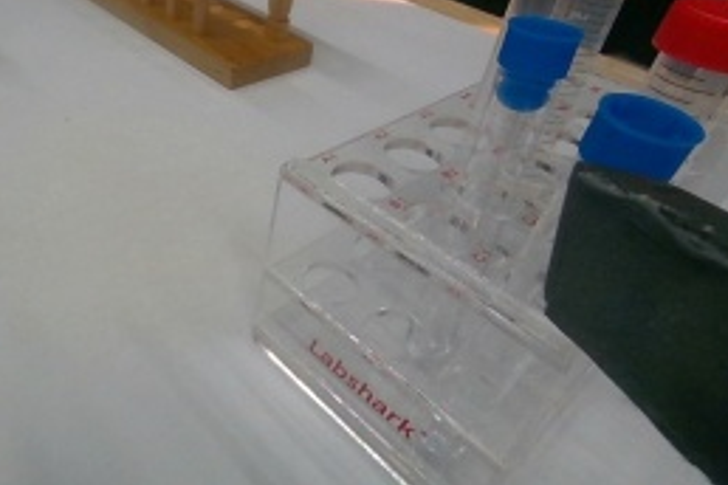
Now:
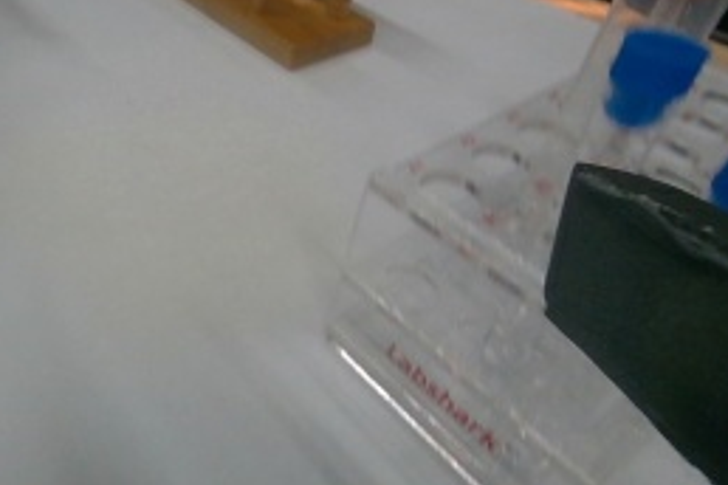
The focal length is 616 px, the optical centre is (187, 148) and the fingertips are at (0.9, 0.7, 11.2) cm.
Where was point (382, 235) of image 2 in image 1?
[303, 231]
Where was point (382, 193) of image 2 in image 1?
[295, 183]
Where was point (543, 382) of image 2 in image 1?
[457, 367]
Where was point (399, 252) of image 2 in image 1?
[322, 249]
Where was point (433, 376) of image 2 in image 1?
[353, 368]
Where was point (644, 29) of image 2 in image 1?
[527, 16]
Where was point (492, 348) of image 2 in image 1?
[408, 335]
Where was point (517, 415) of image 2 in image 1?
[432, 402]
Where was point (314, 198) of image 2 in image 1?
[247, 209]
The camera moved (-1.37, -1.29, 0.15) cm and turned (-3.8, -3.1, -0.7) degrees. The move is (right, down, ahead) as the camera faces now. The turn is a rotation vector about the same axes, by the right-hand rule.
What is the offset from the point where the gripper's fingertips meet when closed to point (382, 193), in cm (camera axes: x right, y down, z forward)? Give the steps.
Match in image 1: (295, 183)
Lens distortion: small
With the camera's turn undone = (295, 183) rotated by (3.8, 3.1, 0.7) degrees = (329, 144)
Shift in x = 329 - 382 = -53 px
Pixels from centre = 329 - 187 = 142 px
Depth = (focal length * move right - pixels from centre * move ahead) / shift = (616 * (-1.37) - 142 * 0.15) / (-53) = (-843.92 - 21.3) / (-53) = -865.22 / (-53) = 16.3 cm
Right of the camera = (x - centre x) * depth / focal length = (382 - 187) * 16.3 / 616 = 5.2 cm
Down from the camera = (y - centre y) * depth / focal length = (193 - 148) * 16.3 / 616 = 1.2 cm
Offset = (right, down, depth) - fingertips = (5.2, 1.2, 16.3) - (0.9, 0.7, 11.2) = (4.3, 0.5, 5.1) cm
Would closing now pinch that exact spot? no
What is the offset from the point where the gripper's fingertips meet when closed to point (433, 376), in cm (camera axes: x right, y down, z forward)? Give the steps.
Match in image 1: (353, 368)
Lens distortion: small
With the camera's turn undone = (353, 368) rotated by (3.8, 3.1, 0.7) degrees = (383, 328)
Shift in x = 383 - 433 = -50 px
Pixels from centre = 383 - 187 = 196 px
Depth = (focal length * move right - pixels from centre * move ahead) / shift = (616 * (-1.37) - 196 * 0.15) / (-50) = (-843.92 - 29.4) / (-50) = -873.32 / (-50) = 17.5 cm
Right of the camera = (x - centre x) * depth / focal length = (433 - 187) * 17.5 / 616 = 7.0 cm
Down from the camera = (y - centre y) * depth / focal length = (376 - 148) * 17.5 / 616 = 6.5 cm
Offset = (right, down, depth) - fingertips = (7.0, 6.5, 17.5) - (0.9, 0.7, 11.2) = (6.1, 5.8, 6.3) cm
Would closing now pinch that exact spot? no
